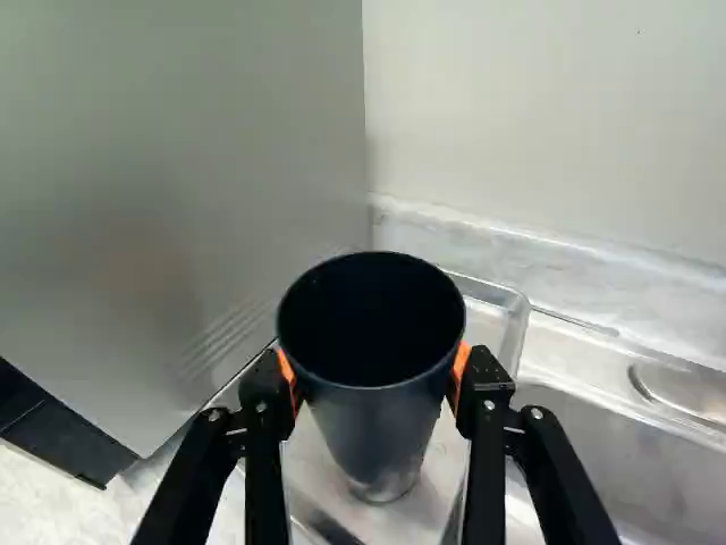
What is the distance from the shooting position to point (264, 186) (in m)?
0.223

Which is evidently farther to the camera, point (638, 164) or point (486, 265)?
point (486, 265)

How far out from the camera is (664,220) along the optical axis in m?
0.284

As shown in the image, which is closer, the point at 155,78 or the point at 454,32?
the point at 155,78

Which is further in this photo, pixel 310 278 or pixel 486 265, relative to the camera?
pixel 486 265

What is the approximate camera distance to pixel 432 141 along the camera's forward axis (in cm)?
35.8

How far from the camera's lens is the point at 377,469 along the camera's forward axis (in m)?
0.145

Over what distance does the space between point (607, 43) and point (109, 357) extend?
1.512 ft

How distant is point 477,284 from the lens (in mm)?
373

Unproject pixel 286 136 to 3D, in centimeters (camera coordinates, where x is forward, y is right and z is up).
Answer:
(22.6, -7.3, 12.3)

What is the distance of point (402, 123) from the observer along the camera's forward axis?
0.364 meters

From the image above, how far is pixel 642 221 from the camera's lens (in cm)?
29.4

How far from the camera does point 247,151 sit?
0.201 m

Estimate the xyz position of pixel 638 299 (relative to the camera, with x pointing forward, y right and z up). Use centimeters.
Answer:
(31.2, 30.9, -1.8)

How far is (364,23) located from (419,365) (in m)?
0.396

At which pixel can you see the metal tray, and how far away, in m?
[517, 329], 0.314 m

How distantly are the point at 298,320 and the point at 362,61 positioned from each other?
0.287m

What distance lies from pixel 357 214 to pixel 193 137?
0.214 metres
